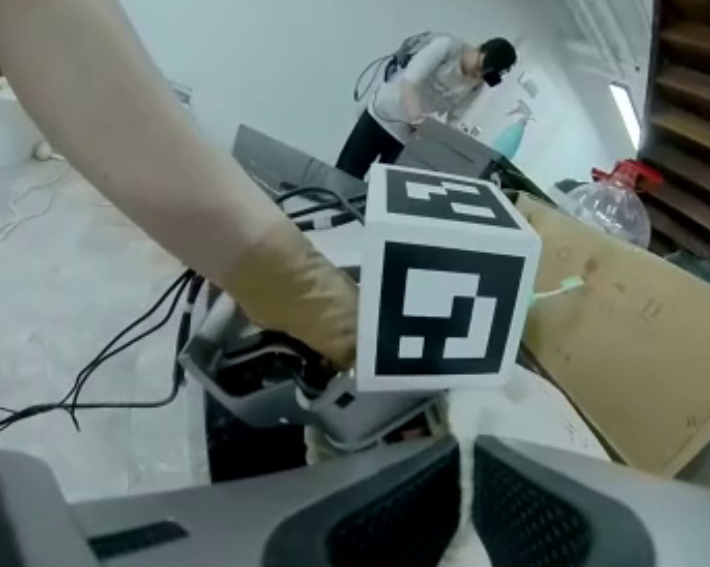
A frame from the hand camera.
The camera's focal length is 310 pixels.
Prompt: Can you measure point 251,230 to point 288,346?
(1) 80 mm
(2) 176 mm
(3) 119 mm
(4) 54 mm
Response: (4)

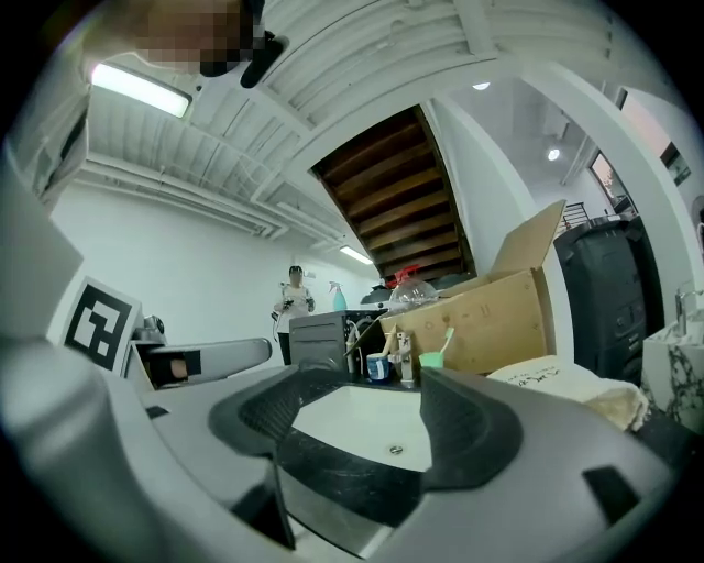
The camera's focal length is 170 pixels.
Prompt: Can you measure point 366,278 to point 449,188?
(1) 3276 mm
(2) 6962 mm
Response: (1)

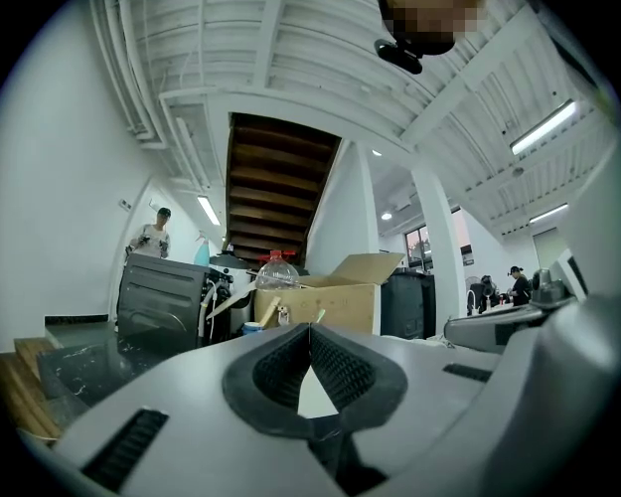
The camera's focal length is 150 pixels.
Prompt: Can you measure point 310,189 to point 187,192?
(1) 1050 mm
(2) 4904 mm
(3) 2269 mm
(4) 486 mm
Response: (3)

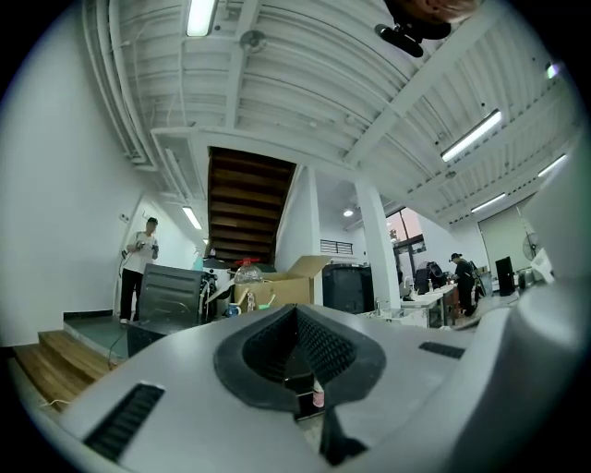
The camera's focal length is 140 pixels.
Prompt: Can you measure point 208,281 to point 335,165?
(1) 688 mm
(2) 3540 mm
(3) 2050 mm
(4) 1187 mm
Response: (3)

